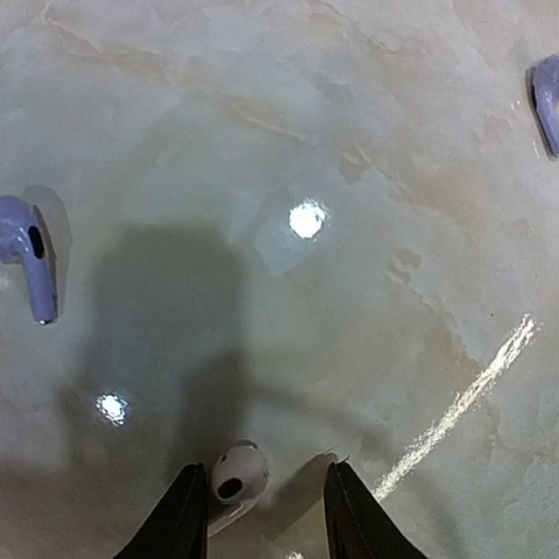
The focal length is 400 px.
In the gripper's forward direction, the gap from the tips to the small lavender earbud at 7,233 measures 14 mm.
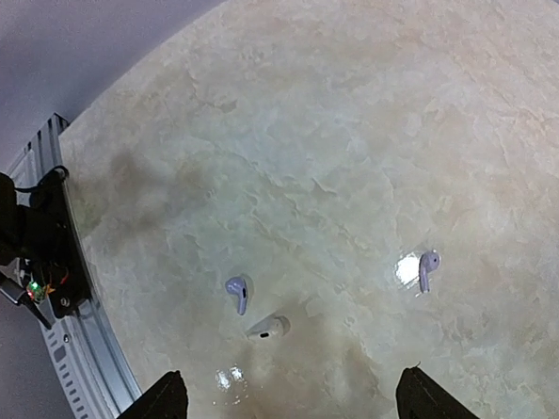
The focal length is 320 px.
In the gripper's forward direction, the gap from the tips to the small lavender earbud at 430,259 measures 145 mm.
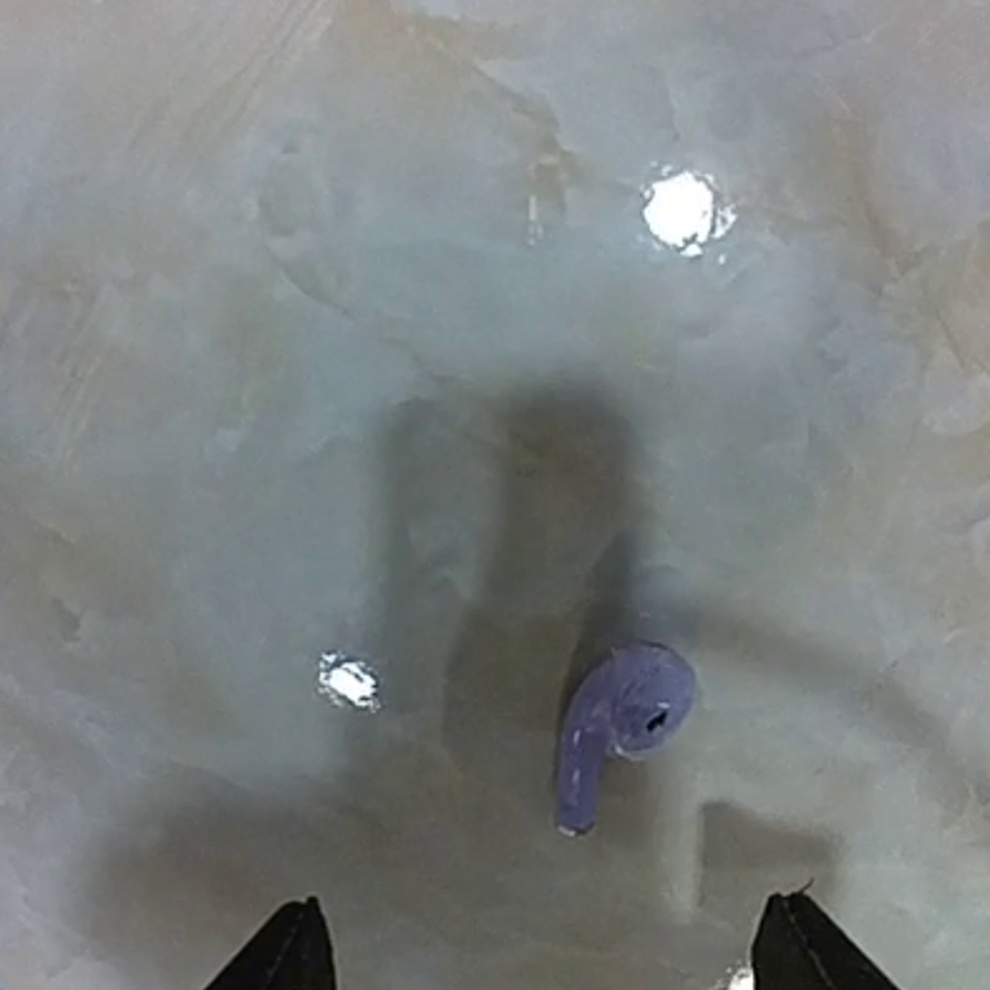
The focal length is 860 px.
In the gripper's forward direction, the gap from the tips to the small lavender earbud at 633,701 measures 39 mm.
